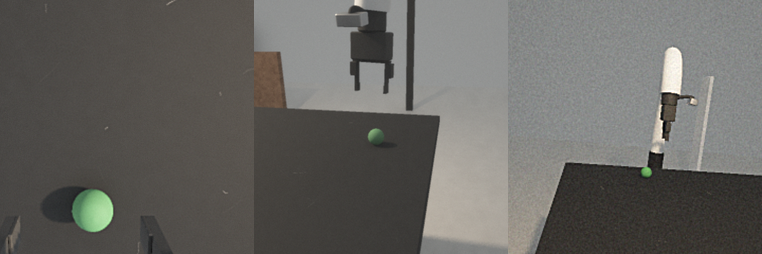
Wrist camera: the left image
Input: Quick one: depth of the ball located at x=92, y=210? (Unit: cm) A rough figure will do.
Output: 28 centimeters, roughly.
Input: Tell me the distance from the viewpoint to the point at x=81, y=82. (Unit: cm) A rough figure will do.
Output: I'd estimate 29 centimeters.
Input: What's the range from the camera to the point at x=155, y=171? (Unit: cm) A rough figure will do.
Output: I'd estimate 33 centimeters.
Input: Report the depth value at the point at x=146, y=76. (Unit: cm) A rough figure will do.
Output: It's 30 centimeters away.
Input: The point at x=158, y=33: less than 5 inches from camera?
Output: No.
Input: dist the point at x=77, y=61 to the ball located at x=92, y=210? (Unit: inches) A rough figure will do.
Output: The distance is about 6 inches.
